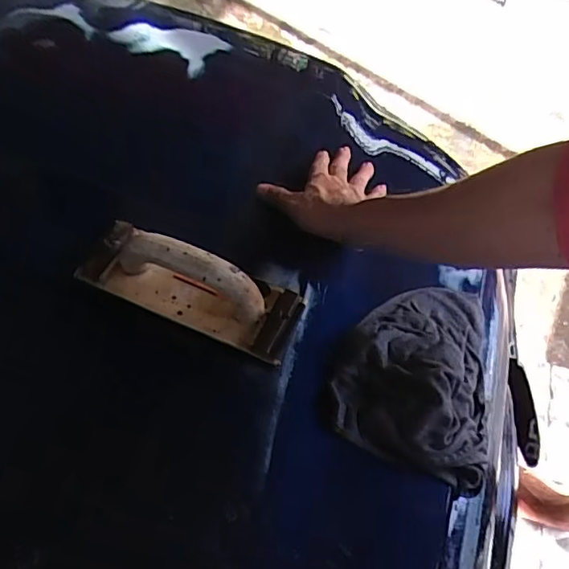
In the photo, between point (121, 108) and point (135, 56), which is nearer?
point (135, 56)

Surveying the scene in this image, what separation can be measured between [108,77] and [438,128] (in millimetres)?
2080

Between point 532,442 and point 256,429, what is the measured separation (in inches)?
25.02

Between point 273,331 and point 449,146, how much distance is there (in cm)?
231.2

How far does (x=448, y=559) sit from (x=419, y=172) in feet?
2.38

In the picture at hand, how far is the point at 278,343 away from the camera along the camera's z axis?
519mm

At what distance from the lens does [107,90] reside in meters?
0.99

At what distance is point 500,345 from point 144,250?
1.516 feet

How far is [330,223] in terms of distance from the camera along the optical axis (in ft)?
1.81

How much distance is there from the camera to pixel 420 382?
499 mm

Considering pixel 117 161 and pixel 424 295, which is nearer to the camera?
pixel 424 295

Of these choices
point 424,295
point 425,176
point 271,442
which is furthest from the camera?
point 425,176

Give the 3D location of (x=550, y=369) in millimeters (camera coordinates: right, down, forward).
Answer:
(664, 211, 1326)

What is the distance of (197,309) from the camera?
0.54m

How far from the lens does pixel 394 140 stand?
96.0 centimetres

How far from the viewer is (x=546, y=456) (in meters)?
1.25

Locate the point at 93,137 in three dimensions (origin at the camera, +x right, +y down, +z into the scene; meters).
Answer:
(-0.406, -0.314, 1.132)

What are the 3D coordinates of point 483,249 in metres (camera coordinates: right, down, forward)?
(0.154, -0.027, 0.412)

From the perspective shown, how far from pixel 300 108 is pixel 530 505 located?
3.163 ft

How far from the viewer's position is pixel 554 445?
1.27 metres

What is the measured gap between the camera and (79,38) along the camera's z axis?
87.9cm

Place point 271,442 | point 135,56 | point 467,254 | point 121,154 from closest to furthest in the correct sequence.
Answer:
point 467,254, point 271,442, point 135,56, point 121,154

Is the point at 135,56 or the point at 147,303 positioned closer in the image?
the point at 147,303
